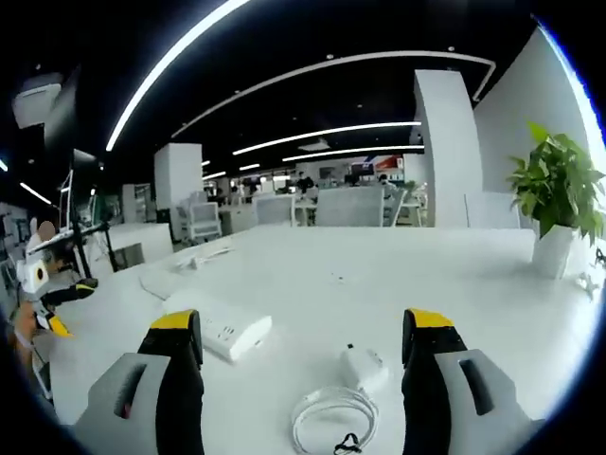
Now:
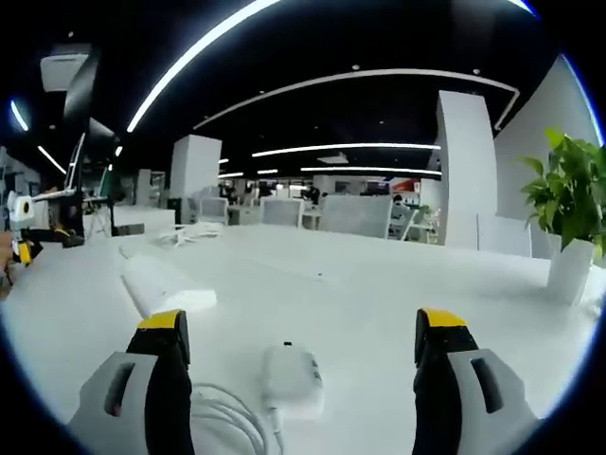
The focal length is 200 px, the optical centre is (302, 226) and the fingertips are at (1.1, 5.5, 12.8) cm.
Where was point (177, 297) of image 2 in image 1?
[245, 333]
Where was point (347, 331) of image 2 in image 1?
[379, 325]
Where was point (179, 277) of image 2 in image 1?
[226, 307]
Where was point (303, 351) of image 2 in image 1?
[365, 348]
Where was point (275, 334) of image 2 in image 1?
[330, 339]
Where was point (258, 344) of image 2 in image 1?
[323, 351]
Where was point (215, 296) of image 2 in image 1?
[270, 321]
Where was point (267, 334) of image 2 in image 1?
[324, 342]
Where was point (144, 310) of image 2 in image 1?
[215, 350]
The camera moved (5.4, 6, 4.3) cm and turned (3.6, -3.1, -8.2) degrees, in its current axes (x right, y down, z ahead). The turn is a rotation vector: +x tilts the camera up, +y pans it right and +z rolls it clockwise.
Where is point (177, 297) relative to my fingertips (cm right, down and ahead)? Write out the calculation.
Match in image 1: (245, 333)
Lens distortion: too large to triangulate
Estimated depth ≈ 17.4 cm
Right of the camera ≈ -13.4 cm
Down from the camera ≈ 7.6 cm
Offset = (right, down, depth) − fingertips = (-13.4, 7.6, 17.4) − (1.1, 5.5, 12.8) = (-14.5, 2.1, 4.6) cm
Between the fingers? no
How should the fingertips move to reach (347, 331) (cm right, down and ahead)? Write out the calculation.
Match in image 1: (379, 325)
Lens distortion: too large to triangulate
Estimated depth ≈ 19.1 cm
Right of the camera ≈ 4.8 cm
Down from the camera ≈ 11.3 cm
Offset = (right, down, depth) − fingertips = (4.8, 11.3, 19.1) − (1.1, 5.5, 12.8) = (3.7, 5.8, 6.3) cm
Between the fingers? no
